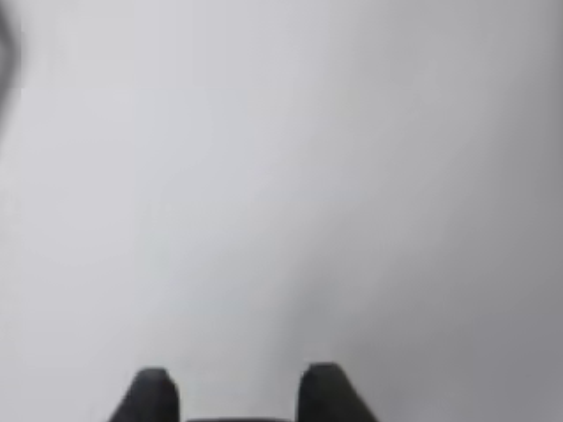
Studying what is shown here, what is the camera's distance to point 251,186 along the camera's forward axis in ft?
0.58

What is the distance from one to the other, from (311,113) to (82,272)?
0.190 ft

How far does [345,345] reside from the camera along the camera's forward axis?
184mm

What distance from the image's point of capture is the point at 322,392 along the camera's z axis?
0.350 feet

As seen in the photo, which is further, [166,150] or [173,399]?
[166,150]

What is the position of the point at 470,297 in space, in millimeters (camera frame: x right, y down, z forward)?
(39, 18, 182)

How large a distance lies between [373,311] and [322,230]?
2.1 centimetres

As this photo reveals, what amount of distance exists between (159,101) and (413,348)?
0.243 feet

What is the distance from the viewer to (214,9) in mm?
167

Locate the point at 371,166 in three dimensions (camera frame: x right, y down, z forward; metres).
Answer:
(0.018, -0.009, 0.175)

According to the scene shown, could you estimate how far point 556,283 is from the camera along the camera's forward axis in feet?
0.60

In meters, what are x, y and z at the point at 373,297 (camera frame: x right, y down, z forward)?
(0.019, 0.018, 0.182)

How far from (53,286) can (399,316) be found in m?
0.07

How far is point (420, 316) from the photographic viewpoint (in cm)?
18.3

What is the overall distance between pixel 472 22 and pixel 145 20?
0.204 ft

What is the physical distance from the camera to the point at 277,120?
173 mm

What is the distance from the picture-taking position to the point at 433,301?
18.2 centimetres

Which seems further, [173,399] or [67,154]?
[67,154]

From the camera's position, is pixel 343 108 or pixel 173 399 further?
pixel 343 108

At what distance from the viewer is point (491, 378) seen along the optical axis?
0.610 ft
